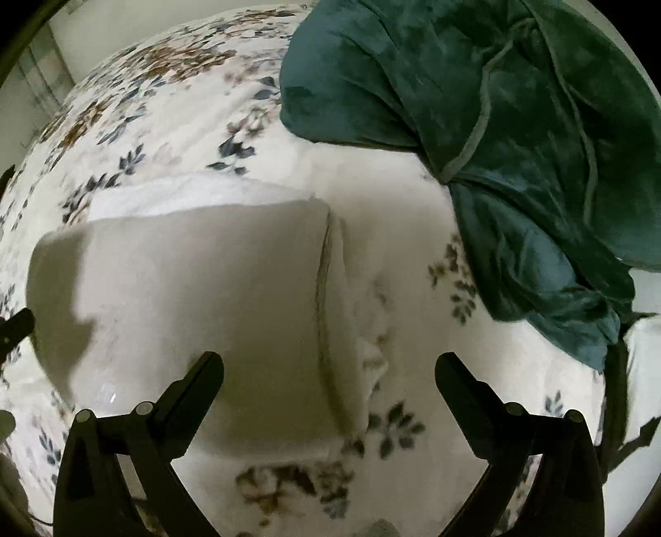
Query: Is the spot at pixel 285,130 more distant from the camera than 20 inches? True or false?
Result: false
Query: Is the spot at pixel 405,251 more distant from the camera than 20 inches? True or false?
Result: false
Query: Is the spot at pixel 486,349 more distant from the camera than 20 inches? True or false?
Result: false
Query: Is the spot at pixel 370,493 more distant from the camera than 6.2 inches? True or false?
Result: true
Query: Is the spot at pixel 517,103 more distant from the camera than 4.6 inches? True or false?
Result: true
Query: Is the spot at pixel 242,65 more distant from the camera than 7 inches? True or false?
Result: true
